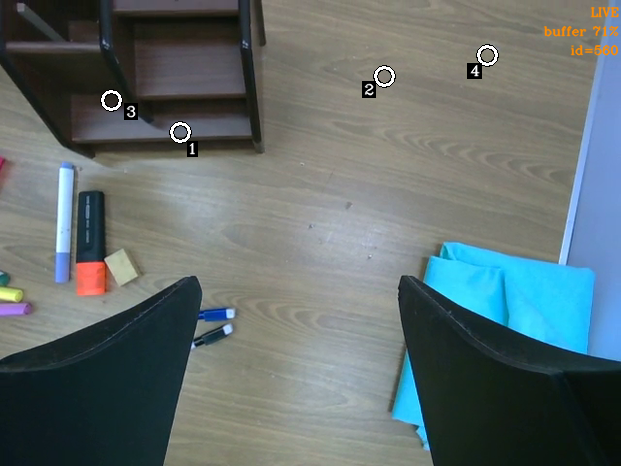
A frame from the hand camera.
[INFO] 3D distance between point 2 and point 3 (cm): 28
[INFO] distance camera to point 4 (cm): 43
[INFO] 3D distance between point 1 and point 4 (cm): 35
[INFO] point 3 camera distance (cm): 36
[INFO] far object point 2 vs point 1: point 2
